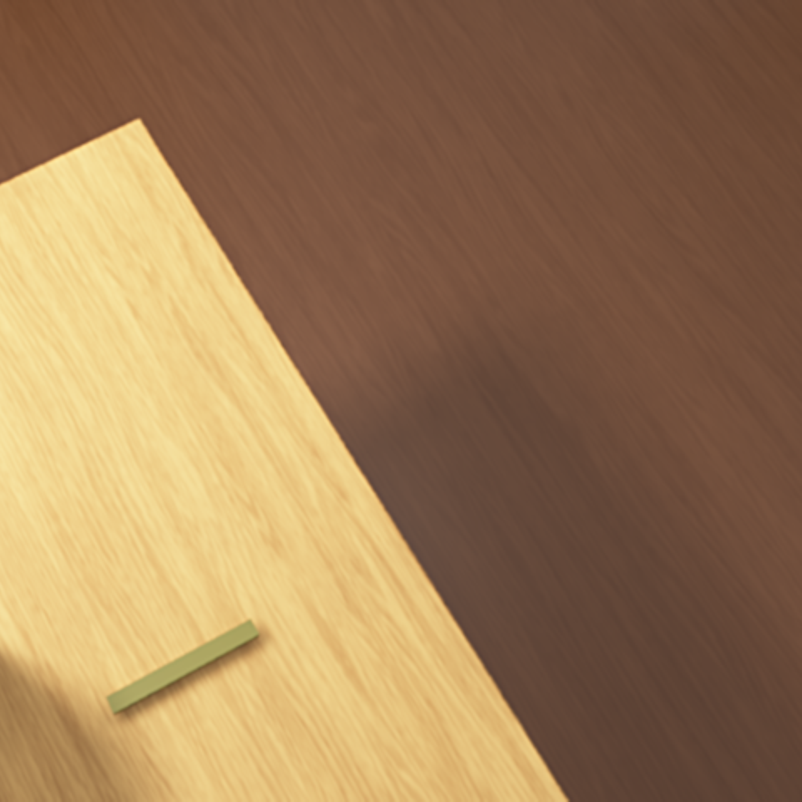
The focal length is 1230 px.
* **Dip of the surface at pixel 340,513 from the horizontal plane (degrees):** 0
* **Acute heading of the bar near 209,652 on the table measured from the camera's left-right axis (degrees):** 31
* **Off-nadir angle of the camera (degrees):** 21
